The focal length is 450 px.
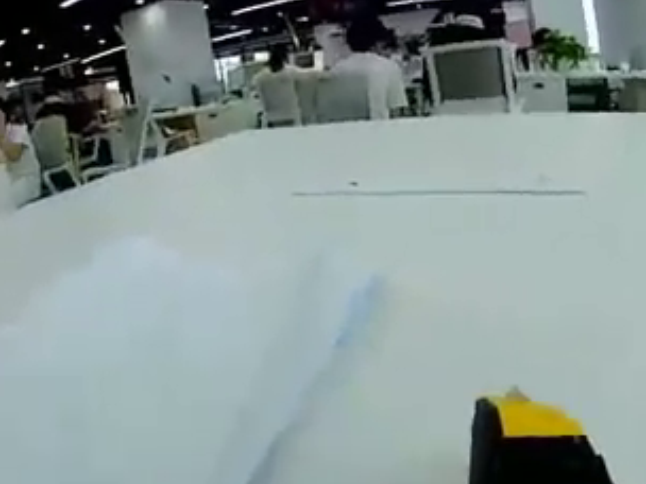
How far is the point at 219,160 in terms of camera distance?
0.742 meters

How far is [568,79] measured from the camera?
2.553 meters

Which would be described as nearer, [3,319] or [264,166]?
[3,319]

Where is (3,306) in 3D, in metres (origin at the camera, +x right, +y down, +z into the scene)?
(-0.227, 0.053, 0.261)

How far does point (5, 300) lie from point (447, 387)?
0.303 meters

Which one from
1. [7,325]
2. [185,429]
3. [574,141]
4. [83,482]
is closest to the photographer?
[83,482]

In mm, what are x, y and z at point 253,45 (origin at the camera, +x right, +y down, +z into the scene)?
(-815, -2515, 5288)

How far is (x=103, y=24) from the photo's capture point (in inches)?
177.35

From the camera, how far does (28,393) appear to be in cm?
16.8

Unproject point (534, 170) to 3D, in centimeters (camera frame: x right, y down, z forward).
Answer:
(23.3, -7.0, 44.4)

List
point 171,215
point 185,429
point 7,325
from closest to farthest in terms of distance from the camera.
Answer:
point 185,429
point 7,325
point 171,215

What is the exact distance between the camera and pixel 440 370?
178 millimetres

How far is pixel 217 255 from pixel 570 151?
0.456 meters

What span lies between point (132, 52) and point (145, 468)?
5.601 m

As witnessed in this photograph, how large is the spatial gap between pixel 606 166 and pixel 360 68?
201.7 cm

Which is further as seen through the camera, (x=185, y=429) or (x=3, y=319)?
(x=3, y=319)

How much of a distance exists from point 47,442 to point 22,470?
0.018m

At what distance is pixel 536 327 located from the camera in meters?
0.194

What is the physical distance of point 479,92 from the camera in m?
2.221

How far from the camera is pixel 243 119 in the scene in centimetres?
370.8

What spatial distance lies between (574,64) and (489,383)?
3468 mm

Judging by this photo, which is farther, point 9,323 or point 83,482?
point 9,323

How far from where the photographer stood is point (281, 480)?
0.431 feet
